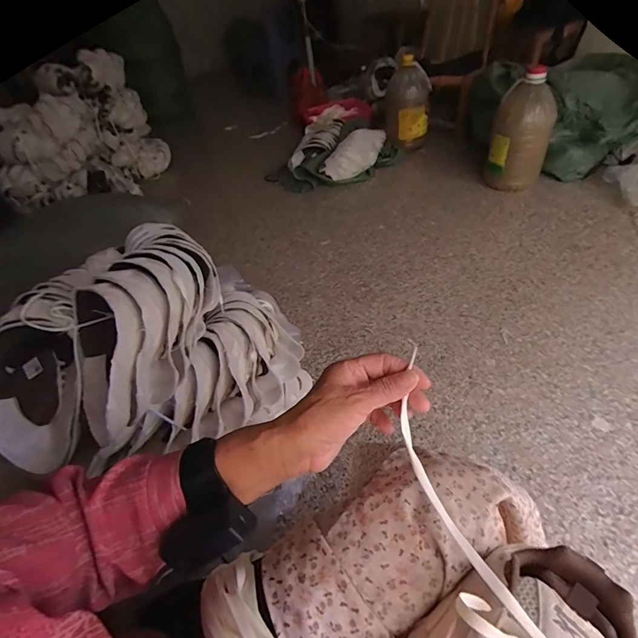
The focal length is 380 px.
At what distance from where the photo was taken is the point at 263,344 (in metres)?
0.711

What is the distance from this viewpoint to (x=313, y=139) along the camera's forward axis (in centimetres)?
159.4

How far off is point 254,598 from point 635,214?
61.57 inches

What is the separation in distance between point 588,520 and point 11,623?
2.741 ft

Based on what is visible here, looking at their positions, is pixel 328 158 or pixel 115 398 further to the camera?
pixel 328 158

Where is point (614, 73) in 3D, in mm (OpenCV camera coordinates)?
(1084, -902, 1402)

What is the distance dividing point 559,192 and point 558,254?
0.417 metres

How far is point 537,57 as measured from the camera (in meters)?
1.620

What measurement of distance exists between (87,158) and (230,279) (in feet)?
2.208

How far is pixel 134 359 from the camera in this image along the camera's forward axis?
46.2cm

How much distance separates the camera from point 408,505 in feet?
1.078

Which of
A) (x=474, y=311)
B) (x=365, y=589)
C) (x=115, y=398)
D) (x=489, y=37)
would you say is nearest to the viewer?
(x=365, y=589)

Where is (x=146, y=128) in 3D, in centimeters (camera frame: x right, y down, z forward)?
(-65.4, -72.3, 144.4)

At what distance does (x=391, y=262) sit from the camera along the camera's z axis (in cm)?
122.3

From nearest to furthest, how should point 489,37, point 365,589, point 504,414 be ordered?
point 365,589 < point 504,414 < point 489,37

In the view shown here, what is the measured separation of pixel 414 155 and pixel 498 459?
4.649ft

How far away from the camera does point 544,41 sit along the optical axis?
1.574 m

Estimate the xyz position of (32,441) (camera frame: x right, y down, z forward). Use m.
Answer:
(-0.386, 0.165, 0.513)

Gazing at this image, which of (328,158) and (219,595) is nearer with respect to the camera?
(219,595)

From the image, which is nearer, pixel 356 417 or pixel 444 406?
pixel 356 417

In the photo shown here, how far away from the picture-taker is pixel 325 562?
0.317m

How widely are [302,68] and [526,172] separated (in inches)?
54.80

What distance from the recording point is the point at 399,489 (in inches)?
13.41
